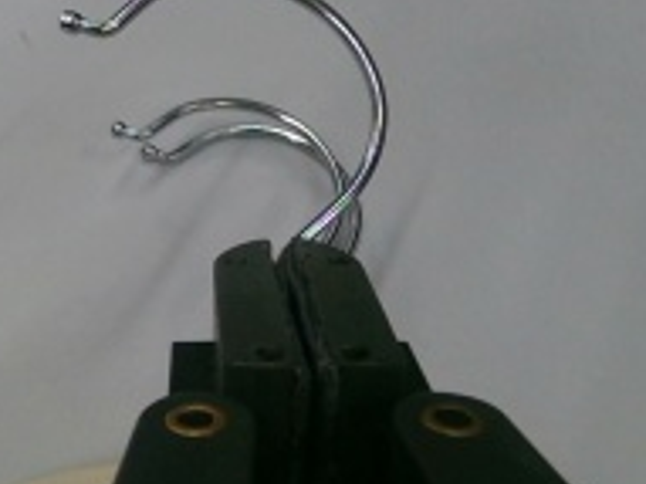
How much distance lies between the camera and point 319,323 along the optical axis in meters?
0.081

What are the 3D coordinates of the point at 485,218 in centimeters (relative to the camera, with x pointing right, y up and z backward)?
(3.6, 0.5, -17.3)

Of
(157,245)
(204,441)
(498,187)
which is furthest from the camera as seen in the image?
(498,187)

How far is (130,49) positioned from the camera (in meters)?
0.183

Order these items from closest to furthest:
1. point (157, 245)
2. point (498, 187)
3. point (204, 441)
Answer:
point (204, 441)
point (157, 245)
point (498, 187)

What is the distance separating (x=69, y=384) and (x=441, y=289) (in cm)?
8.0

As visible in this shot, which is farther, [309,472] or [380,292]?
[380,292]

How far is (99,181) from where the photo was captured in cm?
16.3

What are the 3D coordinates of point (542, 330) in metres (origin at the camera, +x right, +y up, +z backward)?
(0.045, -0.018, -0.162)

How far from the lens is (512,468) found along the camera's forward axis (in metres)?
0.064

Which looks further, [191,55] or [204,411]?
[191,55]

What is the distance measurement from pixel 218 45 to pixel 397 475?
0.469 ft

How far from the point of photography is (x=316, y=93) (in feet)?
0.606

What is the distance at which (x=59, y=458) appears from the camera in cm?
13.2

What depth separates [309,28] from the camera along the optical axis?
0.195 m

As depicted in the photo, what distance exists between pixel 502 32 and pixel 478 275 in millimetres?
74

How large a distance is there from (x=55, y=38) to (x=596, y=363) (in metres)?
0.147

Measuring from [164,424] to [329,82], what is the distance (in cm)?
13.4

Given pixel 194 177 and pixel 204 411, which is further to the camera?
pixel 194 177

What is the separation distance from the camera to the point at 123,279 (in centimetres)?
15.2

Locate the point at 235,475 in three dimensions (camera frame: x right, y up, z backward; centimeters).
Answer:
(-0.7, -1.9, -6.0)

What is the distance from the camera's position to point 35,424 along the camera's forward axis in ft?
0.441

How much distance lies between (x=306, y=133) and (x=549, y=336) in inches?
2.76
